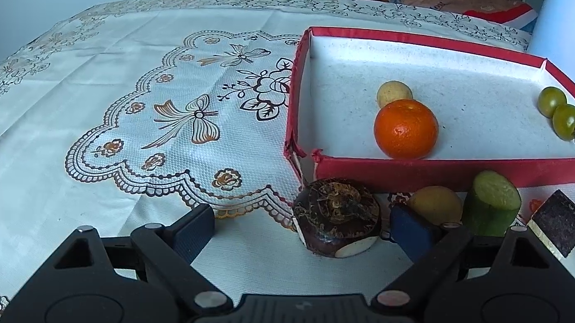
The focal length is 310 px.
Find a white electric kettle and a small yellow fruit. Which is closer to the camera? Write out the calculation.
White electric kettle: pixel (558, 35), depth: about 31.4 cm
Small yellow fruit: pixel (387, 89), depth: about 23.3 cm
Compare the depths: 23.3 < 31.4
Answer: small yellow fruit
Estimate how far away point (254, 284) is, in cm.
13.3
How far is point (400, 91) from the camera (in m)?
0.229
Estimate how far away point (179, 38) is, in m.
0.377
